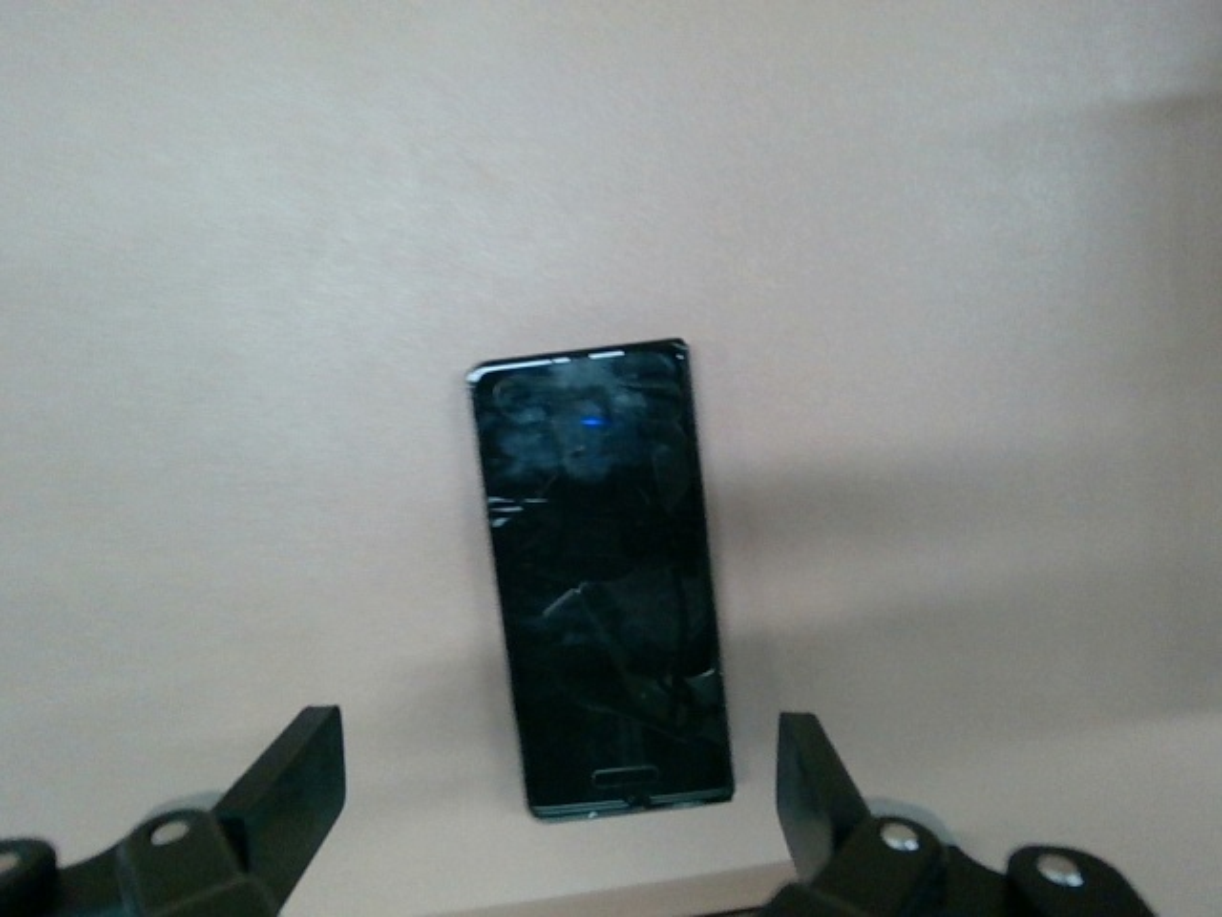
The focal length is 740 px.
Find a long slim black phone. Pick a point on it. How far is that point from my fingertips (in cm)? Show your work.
Where the fingertips would meet: at (567, 730), depth: about 16.4 cm
Long slim black phone: at (587, 430), depth: about 24.0 cm
Ahead = object depth - fingertip depth = 24.0 - 16.4 = 7.6 cm
Right of the fingertips: about 0.2 cm
Down from the fingertips: about -7.0 cm
Total distance = sqrt(ahead^2 + right^2 + down^2) = sqrt(7.6^2 + 0.2^2 + (-7.0)^2) = 10.3 cm
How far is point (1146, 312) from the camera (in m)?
0.251
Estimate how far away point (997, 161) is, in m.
0.244
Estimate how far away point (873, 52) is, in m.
0.239
